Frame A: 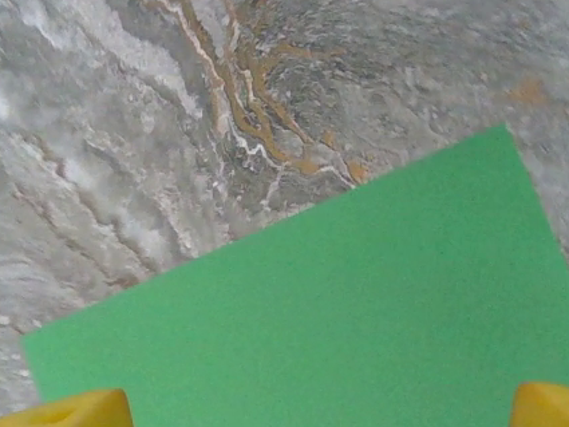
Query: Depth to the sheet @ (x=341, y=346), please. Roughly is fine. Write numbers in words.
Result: One hundred fifty-four millimetres
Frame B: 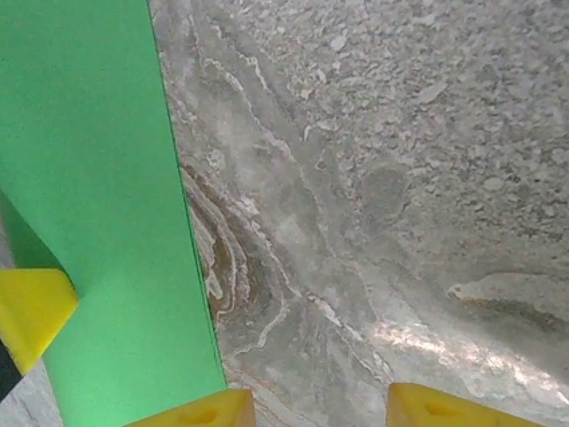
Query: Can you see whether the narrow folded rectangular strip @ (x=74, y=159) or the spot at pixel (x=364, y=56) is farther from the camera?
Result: The narrow folded rectangular strip @ (x=74, y=159)
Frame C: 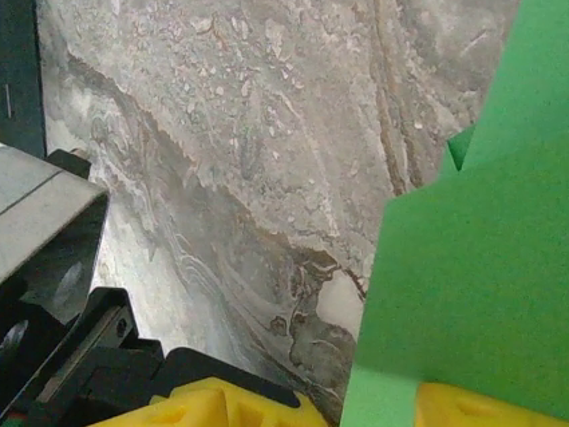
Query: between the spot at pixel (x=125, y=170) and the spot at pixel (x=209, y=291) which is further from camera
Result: The spot at pixel (x=125, y=170)
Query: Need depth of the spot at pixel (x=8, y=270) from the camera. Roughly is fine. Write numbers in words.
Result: Eighty-nine millimetres
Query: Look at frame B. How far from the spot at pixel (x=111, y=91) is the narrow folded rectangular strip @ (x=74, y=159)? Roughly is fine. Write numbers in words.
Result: Thirty-four millimetres
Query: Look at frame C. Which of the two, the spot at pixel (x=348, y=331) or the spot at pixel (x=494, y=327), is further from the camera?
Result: The spot at pixel (x=348, y=331)
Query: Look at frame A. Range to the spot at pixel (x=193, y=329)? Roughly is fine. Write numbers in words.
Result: One hundred seventy-seven millimetres
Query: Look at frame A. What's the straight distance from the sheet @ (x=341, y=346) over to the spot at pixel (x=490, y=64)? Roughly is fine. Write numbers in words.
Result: Eighty-nine millimetres
